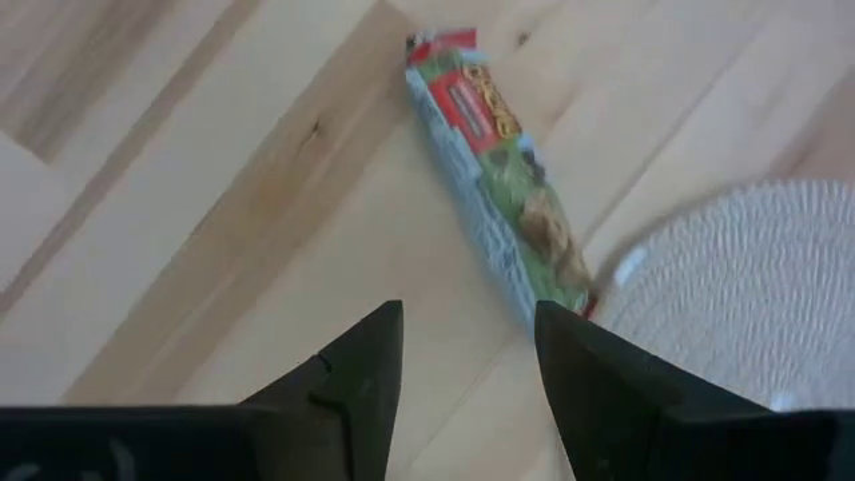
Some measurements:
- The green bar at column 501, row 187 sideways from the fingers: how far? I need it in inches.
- 0.6 inches to the right
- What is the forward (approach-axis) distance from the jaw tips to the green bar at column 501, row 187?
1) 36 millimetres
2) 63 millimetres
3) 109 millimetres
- 2)
